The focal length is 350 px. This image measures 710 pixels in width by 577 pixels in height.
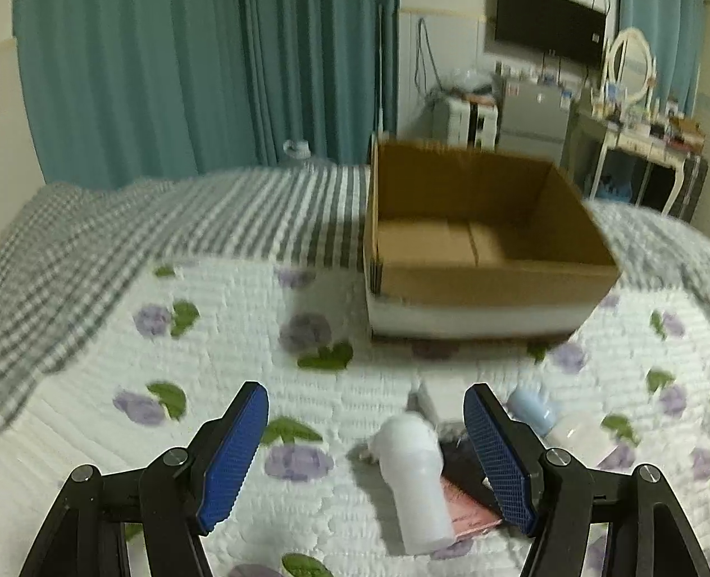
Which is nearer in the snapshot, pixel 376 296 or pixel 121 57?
pixel 376 296

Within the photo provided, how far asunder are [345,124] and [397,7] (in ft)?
2.75

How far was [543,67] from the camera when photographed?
1542mm

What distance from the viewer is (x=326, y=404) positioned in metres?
0.27

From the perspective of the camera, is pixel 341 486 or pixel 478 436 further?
pixel 341 486

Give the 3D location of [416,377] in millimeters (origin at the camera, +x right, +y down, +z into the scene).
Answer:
(53, 77, 290)

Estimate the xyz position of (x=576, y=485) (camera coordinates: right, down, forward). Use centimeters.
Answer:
(5.1, 4.5, 5.8)

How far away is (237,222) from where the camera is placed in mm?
421

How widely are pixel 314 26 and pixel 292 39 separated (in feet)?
0.51

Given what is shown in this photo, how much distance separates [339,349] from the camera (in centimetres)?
30.5

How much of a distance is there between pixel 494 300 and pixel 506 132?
166.0 centimetres

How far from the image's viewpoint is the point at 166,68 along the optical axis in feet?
3.33

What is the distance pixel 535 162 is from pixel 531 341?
0.20 meters

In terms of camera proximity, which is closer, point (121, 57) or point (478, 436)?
point (478, 436)

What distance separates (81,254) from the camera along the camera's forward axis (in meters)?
0.36

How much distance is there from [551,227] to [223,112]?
175.4cm

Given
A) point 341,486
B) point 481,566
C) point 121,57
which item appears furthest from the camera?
point 121,57

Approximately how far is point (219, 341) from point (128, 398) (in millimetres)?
103

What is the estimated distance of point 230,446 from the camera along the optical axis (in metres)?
0.08

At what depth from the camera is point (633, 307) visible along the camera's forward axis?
0.33m

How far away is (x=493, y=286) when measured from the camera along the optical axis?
235 millimetres

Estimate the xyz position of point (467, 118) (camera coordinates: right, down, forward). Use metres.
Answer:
(0.541, -0.837, 1.486)

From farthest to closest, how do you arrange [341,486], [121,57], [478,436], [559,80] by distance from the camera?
[559,80] → [121,57] → [341,486] → [478,436]
